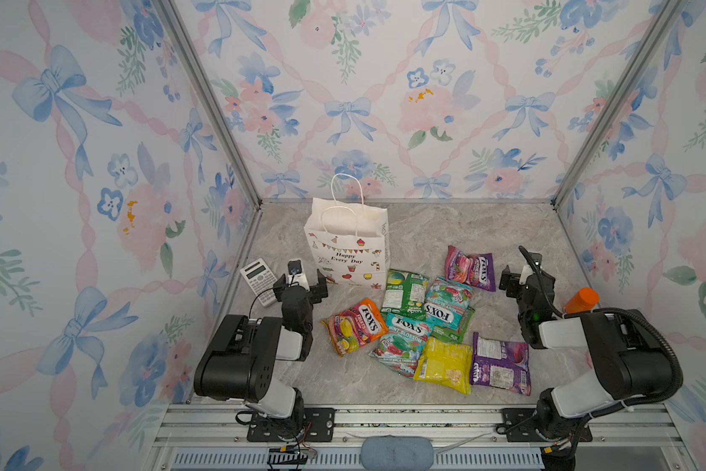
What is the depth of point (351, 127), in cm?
103.4
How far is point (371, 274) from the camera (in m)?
0.908
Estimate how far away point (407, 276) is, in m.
0.983
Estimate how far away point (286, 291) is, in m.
0.733
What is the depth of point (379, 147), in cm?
108.7
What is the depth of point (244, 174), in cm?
113.5
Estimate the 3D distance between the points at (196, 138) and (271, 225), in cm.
37.2
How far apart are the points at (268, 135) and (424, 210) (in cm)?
60.7
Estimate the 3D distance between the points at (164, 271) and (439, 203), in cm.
90.1
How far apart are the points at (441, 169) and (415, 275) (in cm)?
41.7
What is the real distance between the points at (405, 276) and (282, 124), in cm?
62.6
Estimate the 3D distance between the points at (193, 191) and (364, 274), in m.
0.526
